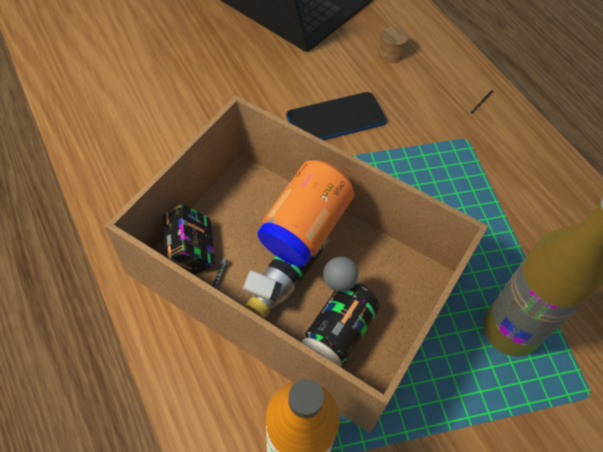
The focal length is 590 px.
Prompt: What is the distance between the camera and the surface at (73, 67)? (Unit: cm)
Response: 100.8

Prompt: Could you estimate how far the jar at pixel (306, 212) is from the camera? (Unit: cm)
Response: 71.2

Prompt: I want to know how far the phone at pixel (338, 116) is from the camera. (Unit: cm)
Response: 96.1

